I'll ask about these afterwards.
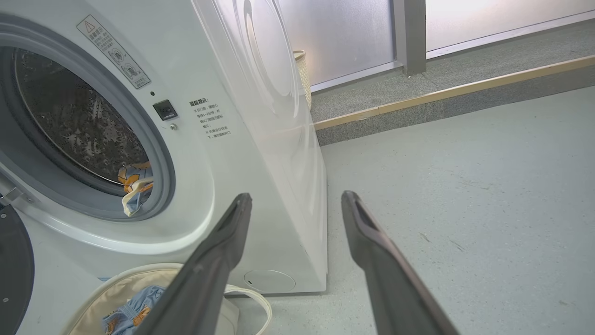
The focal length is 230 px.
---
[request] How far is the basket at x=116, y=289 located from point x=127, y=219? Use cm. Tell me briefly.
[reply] Best guess: 18.6 cm.
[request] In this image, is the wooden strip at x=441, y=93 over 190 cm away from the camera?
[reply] No.
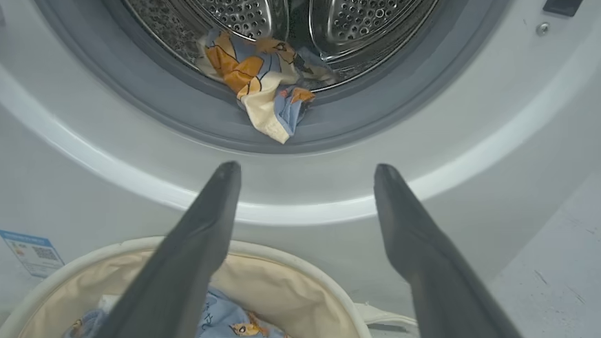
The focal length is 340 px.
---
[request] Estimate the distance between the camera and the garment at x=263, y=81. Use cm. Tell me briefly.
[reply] The garment at x=263, y=81 sits about 30.8 cm away.
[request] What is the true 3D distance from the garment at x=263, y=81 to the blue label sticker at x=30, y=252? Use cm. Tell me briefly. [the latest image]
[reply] It comes to 37.4 cm.
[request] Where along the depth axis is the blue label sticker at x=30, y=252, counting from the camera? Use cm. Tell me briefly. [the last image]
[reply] Estimated at 43.7 cm.
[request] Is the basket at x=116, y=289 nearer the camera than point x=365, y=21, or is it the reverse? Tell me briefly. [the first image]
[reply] It looks like the basket at x=116, y=289 is nearer.
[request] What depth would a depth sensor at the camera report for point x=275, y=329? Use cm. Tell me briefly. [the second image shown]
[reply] Roughly 38.6 cm from the viewpoint.
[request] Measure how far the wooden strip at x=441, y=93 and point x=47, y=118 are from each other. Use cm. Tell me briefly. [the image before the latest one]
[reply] Best guess: 113.0 cm.
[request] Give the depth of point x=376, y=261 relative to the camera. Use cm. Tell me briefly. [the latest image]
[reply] Close to 39.0 cm.
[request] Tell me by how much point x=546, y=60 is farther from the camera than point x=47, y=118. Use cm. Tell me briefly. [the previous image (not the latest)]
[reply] Point x=546, y=60 is 38.0 cm farther back.
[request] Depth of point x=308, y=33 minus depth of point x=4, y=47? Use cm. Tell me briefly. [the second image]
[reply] Looks like 32.5 cm.
